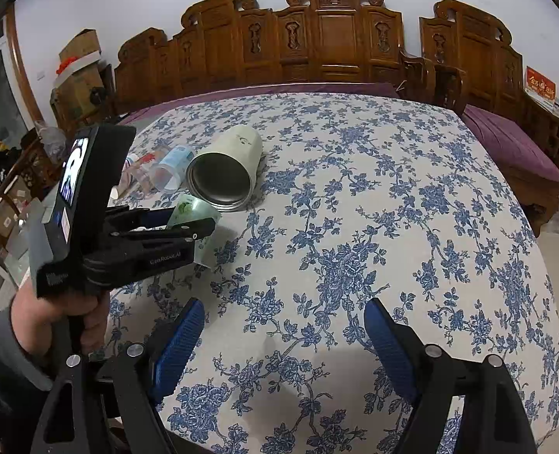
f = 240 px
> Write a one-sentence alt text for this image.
A hand holds a black gripper device over a table with a blue and white floral cloth, with carved wooden benches behind it.
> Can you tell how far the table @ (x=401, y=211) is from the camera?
roughly 285mm
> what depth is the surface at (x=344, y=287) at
roughly 227mm
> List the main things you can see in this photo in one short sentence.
A patterned tablecloth on a table, a cream cylinder, clear cups, a hand holding a black gripper device, black gripper fingers and carved wooden benches.
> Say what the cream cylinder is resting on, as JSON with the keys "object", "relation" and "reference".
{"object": "cream cylinder", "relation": "on", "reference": "floral tablecloth"}
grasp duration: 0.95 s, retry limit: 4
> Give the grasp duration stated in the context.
0.95 s
